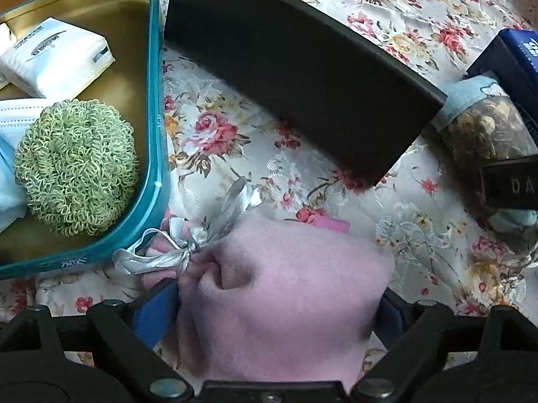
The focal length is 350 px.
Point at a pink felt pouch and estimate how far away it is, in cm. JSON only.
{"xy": [279, 302], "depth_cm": 11.7}
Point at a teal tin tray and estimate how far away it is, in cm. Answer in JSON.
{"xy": [119, 5], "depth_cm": 22.3}
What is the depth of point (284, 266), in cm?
12.5
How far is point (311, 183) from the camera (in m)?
0.19
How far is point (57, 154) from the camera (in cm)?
13.2
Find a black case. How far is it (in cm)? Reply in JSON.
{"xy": [347, 95], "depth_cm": 16.4}
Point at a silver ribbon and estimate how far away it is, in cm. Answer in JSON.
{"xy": [242, 197], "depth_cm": 16.8}
